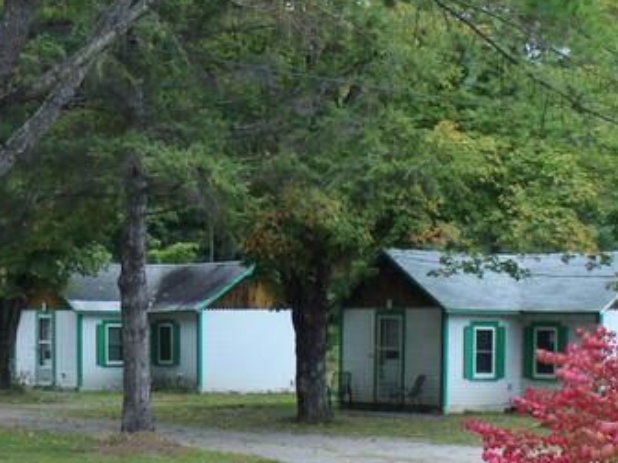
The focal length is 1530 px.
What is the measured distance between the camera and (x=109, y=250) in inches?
1655

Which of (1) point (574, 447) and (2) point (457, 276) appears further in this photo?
(2) point (457, 276)

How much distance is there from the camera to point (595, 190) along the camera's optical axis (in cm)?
2351

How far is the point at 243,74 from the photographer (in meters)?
20.1

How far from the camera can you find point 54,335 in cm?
4353

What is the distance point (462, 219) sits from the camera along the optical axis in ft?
79.2

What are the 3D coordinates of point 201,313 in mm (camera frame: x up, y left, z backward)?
(-2126, 2799, -39738)

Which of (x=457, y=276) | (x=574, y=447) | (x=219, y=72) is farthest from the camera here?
(x=457, y=276)

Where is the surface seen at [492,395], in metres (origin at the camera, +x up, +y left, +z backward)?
(-3.42, -3.78, -32.11)

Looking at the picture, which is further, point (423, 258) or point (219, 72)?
point (423, 258)

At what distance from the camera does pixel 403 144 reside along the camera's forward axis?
20807mm

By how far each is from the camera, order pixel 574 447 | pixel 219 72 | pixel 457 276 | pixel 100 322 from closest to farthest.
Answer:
1. pixel 574 447
2. pixel 219 72
3. pixel 457 276
4. pixel 100 322

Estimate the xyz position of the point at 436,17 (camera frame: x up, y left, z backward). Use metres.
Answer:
(2.58, -1.53, -18.62)

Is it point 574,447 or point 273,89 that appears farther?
point 273,89

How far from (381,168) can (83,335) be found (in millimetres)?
24160

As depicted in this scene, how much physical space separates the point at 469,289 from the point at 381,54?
12.8 metres

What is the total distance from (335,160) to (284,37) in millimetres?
1966

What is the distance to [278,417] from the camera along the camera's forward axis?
29.5 metres

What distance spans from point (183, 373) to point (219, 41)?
68.3 feet

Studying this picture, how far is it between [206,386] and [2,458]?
20.6m

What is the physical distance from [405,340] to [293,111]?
13418 mm

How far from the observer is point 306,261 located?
26.9 m

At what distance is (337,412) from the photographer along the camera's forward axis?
32.5m
